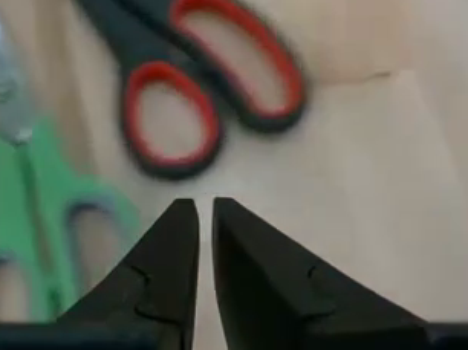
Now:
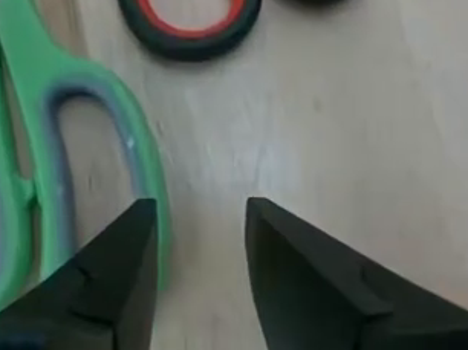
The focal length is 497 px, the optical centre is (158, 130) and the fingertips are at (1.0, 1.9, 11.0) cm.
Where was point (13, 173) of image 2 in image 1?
[40, 270]
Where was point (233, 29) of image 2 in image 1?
[206, 156]
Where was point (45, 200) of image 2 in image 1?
[64, 292]
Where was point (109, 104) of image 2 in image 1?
[112, 214]
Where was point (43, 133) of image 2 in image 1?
[62, 239]
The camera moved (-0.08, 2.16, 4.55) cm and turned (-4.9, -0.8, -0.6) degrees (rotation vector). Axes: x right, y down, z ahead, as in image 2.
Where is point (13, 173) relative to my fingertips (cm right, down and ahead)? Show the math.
Same point in image 1: (40, 270)
Lens distortion: small
With the camera's turn undone = (40, 270) rotated by (4.9, 0.8, 0.6) degrees = (48, 224)
Shift in y = 224 - 173 = 51 px
Pixels from centre = 224 - 130 = 94 px
Depth = (focal length * move down - pixels from centre * move ahead) / shift = (497 * 2.16 - 94 * 4.55) / 51 = (1073.52 - 427.7) / 51 = 645.82 / 51 = 12.7 cm
Right of the camera = (x - centre x) * depth / focal length = (13 - 158) * 12.7 / 497 = -3.7 cm
Down from the camera = (y - centre y) * depth / focal length = (173 - 130) * 12.7 / 497 = 1.1 cm
Offset = (right, down, depth) - fingertips = (-3.7, 1.1, 12.7) - (1.0, 1.9, 11.0) = (-4.7, -0.8, 1.7) cm
Is that point where the fingertips would close? no
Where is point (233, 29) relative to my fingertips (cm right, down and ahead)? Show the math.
Same point in image 1: (206, 156)
Lens distortion: small
With the camera's turn undone = (206, 156) rotated by (4.9, 0.8, 0.6) degrees = (213, 114)
Shift in y = 114 - 29 = 85 px
Pixels from centre = 114 - 130 = -16 px
Depth = (focal length * move down - pixels from centre * move ahead) / shift = (497 * 2.16 - (-16) * 4.55) / 85 = (1073.52 - (-72.8)) / 85 = 1146.32 / 85 = 13.5 cm
Right of the camera = (x - centre x) * depth / focal length = (233 - 158) * 13.5 / 497 = 2.0 cm
Down from the camera = (y - centre y) * depth / focal length = (29 - 130) * 13.5 / 497 = -2.7 cm
Offset = (right, down, depth) - fingertips = (2.0, -2.7, 13.5) - (1.0, 1.9, 11.0) = (1.0, -4.6, 2.5) cm
Is that point where the fingertips would close? no
